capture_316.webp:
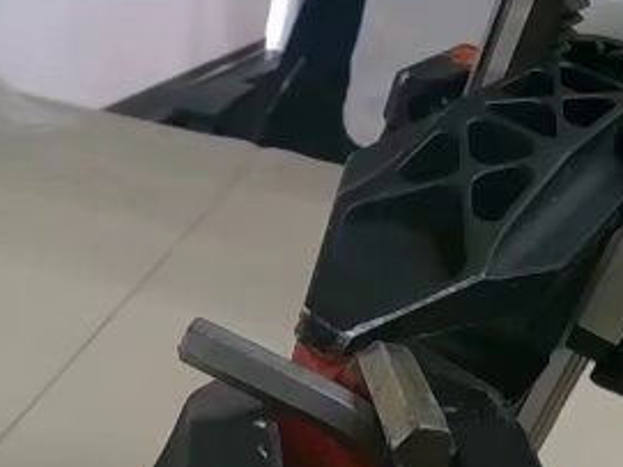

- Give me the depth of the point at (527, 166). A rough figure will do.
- ~0.12 m
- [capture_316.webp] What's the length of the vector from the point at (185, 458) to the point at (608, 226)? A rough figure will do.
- ~0.08 m
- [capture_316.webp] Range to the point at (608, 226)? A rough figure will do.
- ~0.13 m
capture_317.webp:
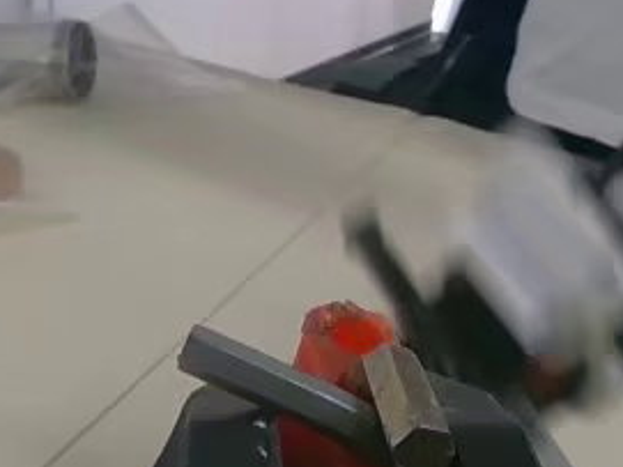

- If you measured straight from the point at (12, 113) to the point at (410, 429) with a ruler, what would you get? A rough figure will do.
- ~0.64 m
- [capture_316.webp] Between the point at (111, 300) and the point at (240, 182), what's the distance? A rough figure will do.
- ~0.22 m
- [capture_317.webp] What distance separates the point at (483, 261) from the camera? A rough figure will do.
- ~0.25 m
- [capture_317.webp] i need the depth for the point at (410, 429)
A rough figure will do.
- ~0.07 m
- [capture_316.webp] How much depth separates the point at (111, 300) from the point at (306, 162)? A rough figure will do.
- ~0.27 m
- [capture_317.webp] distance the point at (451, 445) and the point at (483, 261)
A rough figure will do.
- ~0.18 m
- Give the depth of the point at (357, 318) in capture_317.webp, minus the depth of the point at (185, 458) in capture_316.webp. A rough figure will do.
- 0.03 m
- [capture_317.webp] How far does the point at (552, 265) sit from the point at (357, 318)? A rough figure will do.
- ~0.15 m
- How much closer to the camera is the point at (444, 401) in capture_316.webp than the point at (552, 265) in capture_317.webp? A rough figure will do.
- 0.16 m
